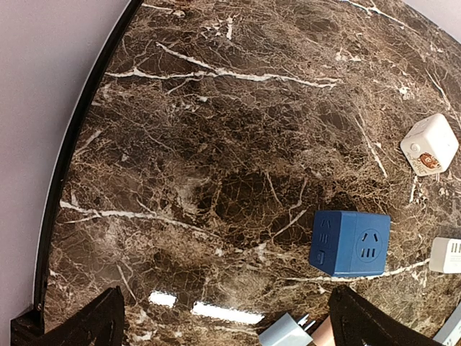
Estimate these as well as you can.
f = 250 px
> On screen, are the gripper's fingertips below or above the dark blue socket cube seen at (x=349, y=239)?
below
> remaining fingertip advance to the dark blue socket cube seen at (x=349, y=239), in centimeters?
8.9 cm
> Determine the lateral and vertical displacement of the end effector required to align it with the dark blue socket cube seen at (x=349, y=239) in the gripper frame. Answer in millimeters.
right: 106 mm / down: 42 mm
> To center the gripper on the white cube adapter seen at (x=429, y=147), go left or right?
right
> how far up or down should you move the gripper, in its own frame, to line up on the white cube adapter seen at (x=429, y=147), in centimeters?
up: 2.6 cm
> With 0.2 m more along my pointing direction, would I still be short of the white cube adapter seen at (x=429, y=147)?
no
